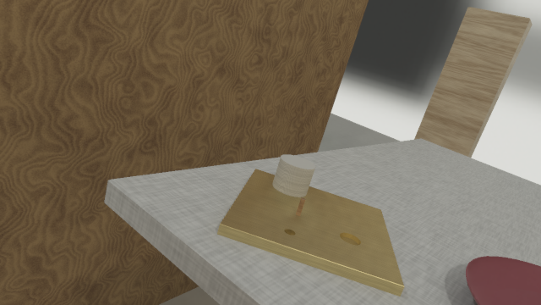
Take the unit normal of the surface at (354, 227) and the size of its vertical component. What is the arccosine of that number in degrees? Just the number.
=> 0
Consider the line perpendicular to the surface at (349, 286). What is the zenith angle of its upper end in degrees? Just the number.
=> 0
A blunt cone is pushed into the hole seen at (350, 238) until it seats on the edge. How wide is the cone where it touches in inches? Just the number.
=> 0.9
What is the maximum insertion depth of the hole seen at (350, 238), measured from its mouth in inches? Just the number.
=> 0.2
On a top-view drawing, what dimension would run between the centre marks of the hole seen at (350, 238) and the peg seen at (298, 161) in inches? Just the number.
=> 4.5
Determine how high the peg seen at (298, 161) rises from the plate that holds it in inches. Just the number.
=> 1.5
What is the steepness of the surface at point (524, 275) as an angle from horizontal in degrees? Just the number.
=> 27
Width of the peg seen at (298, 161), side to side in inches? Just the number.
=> 1.8
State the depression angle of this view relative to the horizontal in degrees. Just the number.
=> 17
